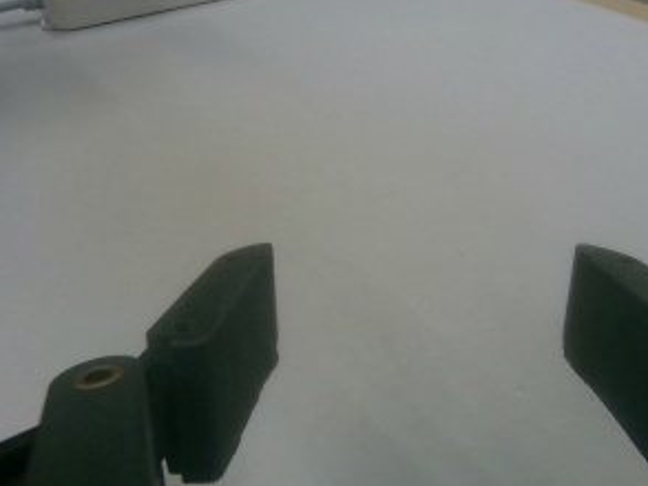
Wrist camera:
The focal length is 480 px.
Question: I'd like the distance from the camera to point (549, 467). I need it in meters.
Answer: In this image, the depth of point (549, 467) is roughly 0.150 m.

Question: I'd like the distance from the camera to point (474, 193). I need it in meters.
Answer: In this image, the depth of point (474, 193) is roughly 0.239 m.

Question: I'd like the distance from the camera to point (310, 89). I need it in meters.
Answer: In this image, the depth of point (310, 89) is roughly 0.313 m.

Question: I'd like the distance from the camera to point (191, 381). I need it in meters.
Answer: In this image, the depth of point (191, 381) is roughly 0.069 m.

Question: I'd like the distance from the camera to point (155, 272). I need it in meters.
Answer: In this image, the depth of point (155, 272) is roughly 0.221 m.

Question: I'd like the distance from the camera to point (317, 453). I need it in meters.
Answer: In this image, the depth of point (317, 453) is roughly 0.161 m.

